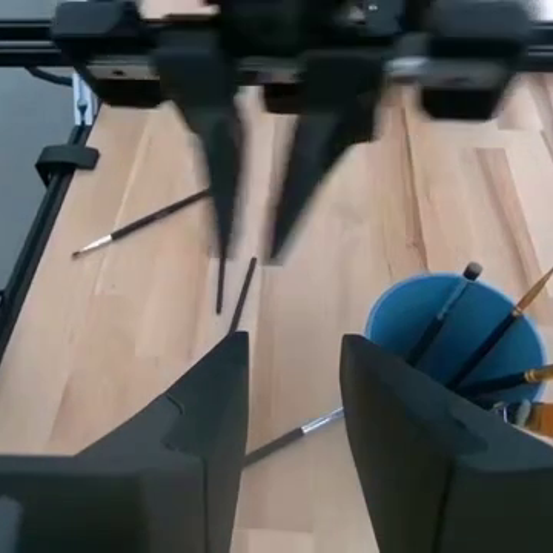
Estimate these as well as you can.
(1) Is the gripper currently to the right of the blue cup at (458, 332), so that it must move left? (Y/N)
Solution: N.
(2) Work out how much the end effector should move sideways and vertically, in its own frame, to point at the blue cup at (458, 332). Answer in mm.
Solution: Right 105 millimeters, then down 71 millimeters.
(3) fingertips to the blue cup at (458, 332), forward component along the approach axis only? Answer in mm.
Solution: 157 millimeters.
